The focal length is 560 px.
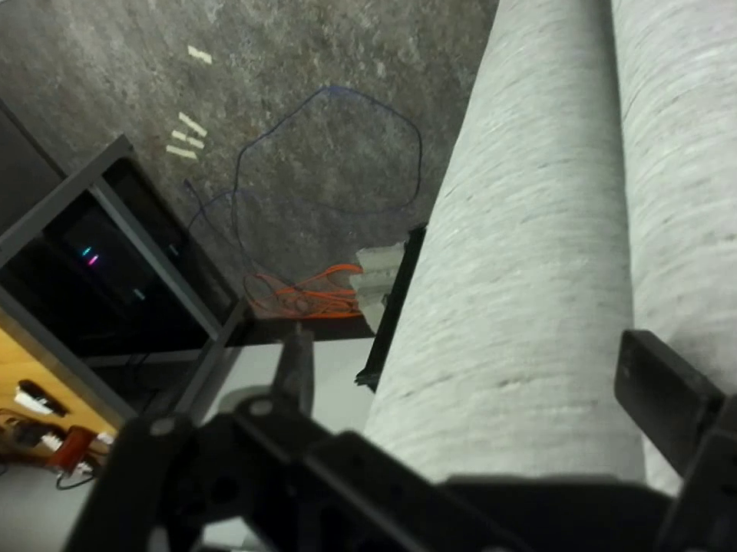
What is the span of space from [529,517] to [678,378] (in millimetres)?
64

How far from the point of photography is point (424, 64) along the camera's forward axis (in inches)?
63.55

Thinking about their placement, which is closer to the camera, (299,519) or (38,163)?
(299,519)

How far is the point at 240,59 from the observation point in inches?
70.12

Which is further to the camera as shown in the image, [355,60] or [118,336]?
[118,336]

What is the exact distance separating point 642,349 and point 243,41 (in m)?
1.813

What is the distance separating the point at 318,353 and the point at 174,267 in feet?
2.393

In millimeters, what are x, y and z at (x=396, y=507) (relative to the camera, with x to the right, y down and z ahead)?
(4, 34, 81)

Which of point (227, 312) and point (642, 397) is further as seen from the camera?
point (227, 312)

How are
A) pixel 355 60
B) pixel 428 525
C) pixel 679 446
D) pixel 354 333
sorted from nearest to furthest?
pixel 428 525 < pixel 679 446 < pixel 355 60 < pixel 354 333

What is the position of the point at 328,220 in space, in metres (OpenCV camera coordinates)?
(-0.154, -0.211, 2.135)

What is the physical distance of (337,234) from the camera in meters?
2.169

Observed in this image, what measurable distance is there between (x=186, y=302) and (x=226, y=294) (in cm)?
26.2

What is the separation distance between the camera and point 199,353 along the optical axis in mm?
2529

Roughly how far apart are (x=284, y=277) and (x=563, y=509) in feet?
7.820

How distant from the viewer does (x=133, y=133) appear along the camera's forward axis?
2141 millimetres

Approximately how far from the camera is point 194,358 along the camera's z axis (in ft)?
8.366

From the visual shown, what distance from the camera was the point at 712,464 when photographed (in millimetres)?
91

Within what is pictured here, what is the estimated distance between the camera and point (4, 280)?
1926 millimetres

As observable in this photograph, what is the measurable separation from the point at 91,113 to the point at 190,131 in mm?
426

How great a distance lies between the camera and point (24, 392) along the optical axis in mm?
1920

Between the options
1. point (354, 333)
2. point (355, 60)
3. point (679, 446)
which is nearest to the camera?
point (679, 446)

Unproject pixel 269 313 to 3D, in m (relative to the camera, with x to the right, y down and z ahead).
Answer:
(-0.471, 0.180, 2.646)
